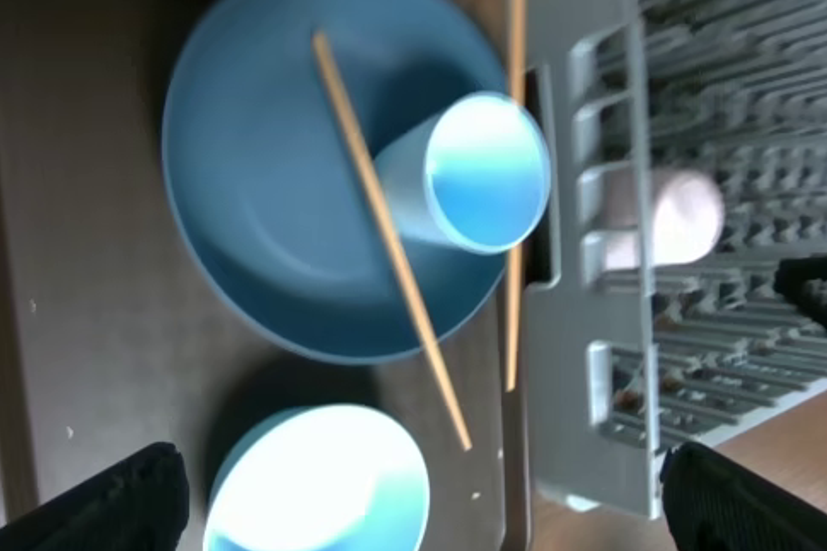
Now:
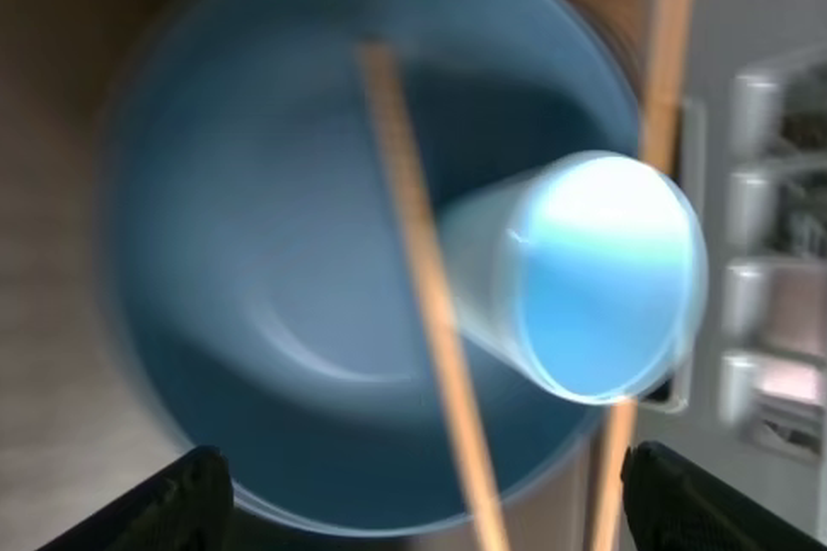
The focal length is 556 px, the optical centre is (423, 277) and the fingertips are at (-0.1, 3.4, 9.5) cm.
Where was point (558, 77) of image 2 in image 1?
[446, 52]
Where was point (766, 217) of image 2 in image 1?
[594, 139]
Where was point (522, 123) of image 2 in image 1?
[425, 87]
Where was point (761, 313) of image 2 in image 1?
[598, 204]
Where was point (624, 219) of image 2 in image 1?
[496, 139]
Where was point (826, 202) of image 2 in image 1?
[625, 121]
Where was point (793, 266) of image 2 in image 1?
[612, 168]
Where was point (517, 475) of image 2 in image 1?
[448, 327]
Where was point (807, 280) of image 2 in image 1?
[620, 175]
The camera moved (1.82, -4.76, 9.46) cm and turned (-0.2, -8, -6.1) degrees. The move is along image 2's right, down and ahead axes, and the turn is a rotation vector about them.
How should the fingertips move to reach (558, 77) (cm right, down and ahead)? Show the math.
In image 1: (446, 52)
Lens distortion: small
With the camera's turn undone = (446, 52) rotated by (0.2, 8, 6.1) degrees = (549, 53)
Disparity in y = 53 − 77 = -24 px
Pixels from centre = 53 − 277 = -224 px
Depth = (focal length × move down − pixels from centre × move ahead) / disparity = (556 × (-4.76) − (-224) × 9.46) / (-24) = (-2646.56 − (-2119.04)) / (-24) = -527.52 / (-24) = 22.0 cm
Right of the camera = (x − centre x) × depth / focal length = (558 − 423) × 22.0 / 556 = 5.3 cm
Down from the camera = (y − centre y) × depth / focal length = (77 − 277) × 22.0 / 556 = -7.9 cm
From the fingertips = (right, down, depth) − fingertips = (5.3, -7.9, 22.0) − (-0.1, 3.4, 9.5) = (5.4, -11.3, 12.5) cm
Would closing now pinch that exact spot? no
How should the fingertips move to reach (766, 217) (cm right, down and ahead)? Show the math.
In image 1: (594, 139)
Lens distortion: small
With the camera's turn undone = (594, 139) rotated by (0.2, 8, 6.1) degrees = (698, 153)
Disparity in x = 698 − 766 = -68 px
Pixels from centre = 698 − 423 = 275 px
Depth = (focal length × move right − pixels from centre × move ahead) / disparity = (556 × 1.82 − 275 × 9.46) / (-68) = (1011.92 − 2601.5) / (-68) = -1589.58 / (-68) = 23.4 cm
Right of the camera ≈ 14.6 cm
Down from the camera ≈ -2.5 cm
From the fingertips = (right, down, depth) − fingertips = (14.6, -2.5, 23.4) − (-0.1, 3.4, 9.5) = (14.7, -5.9, 13.9) cm
Would closing now pinch that exact spot? no
